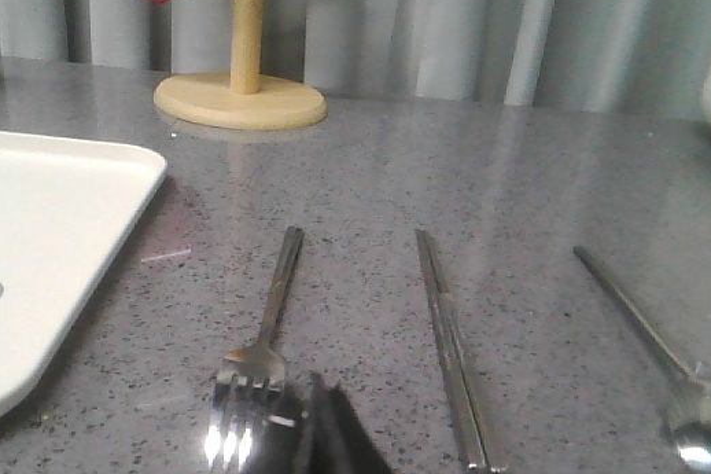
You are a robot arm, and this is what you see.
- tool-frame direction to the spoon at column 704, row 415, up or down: down
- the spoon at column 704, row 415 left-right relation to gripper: right
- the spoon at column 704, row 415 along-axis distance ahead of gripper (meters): 0.116
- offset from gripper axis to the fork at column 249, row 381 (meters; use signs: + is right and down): -0.023, 0.053
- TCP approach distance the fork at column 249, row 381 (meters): 0.111
